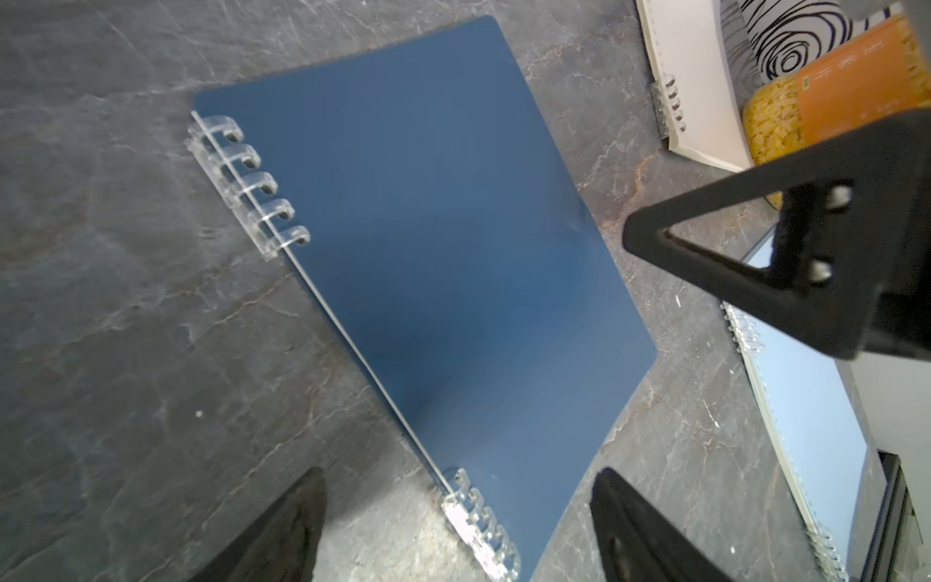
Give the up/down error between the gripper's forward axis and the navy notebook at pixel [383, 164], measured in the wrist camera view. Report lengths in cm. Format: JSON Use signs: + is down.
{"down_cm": -7.1}
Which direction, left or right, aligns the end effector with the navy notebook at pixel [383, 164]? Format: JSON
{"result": "left"}
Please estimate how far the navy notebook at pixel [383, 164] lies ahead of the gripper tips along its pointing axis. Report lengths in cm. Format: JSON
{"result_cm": 8.7}
